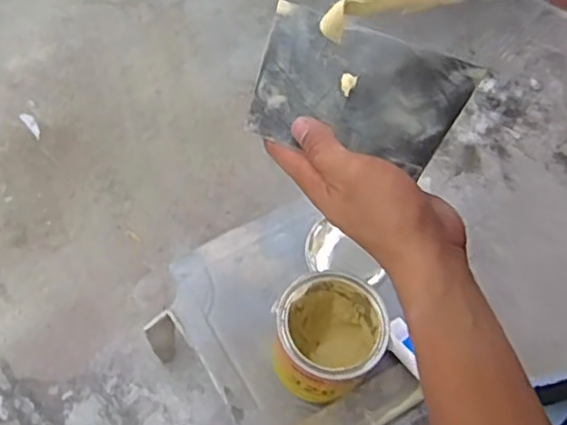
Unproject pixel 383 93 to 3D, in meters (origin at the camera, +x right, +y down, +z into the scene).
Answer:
(0.066, -0.078, 0.422)

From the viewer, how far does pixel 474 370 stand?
35.8 centimetres

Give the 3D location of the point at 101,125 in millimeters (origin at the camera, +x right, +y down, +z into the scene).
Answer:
(-536, -255, 1859)

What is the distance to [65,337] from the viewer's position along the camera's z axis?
1511mm

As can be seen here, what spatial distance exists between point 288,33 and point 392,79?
0.255 ft

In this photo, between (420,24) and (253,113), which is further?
(420,24)

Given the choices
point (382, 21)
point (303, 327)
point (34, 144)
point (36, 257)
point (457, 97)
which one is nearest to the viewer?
point (457, 97)

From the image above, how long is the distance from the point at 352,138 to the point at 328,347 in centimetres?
70.1

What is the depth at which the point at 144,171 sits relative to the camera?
5.782ft

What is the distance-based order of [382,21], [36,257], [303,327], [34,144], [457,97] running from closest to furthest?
1. [457,97]
2. [303,327]
3. [36,257]
4. [34,144]
5. [382,21]

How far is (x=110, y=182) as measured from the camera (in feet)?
5.73

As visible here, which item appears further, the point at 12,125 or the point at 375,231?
the point at 12,125

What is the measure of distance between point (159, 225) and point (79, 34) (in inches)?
29.79

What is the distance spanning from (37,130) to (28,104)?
9.5 centimetres

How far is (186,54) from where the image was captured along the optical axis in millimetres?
1951

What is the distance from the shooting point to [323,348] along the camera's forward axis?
1061mm

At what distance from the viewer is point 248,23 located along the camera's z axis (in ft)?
6.63

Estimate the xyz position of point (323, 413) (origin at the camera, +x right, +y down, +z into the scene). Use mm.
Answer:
(62, 314, 1017)

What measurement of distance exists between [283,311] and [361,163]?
0.60 metres

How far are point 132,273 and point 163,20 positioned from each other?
88.5 centimetres

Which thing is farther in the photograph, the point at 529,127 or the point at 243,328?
the point at 529,127

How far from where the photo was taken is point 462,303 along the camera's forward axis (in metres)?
0.37

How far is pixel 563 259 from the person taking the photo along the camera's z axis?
1665mm
